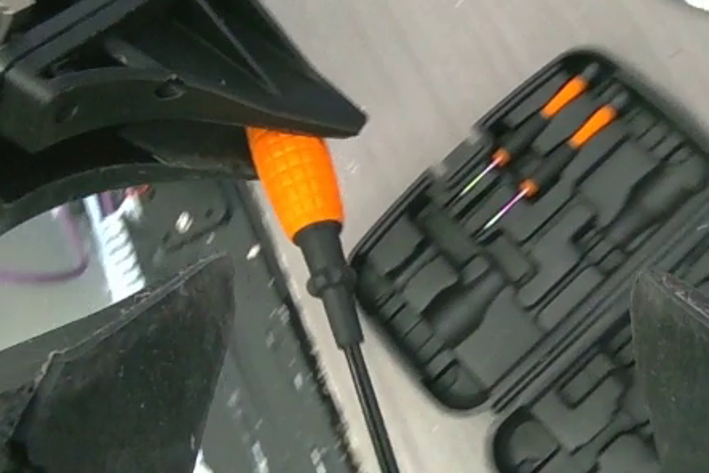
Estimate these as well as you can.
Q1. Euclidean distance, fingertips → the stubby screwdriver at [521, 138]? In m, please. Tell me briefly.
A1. The fingertips are 0.347 m from the stubby screwdriver at [521, 138].

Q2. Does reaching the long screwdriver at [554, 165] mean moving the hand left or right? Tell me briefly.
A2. The answer is right.

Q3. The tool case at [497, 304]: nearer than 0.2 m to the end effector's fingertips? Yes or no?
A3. No.

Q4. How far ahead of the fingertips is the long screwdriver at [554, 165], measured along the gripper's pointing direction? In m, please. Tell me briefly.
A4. Approx. 0.238 m.

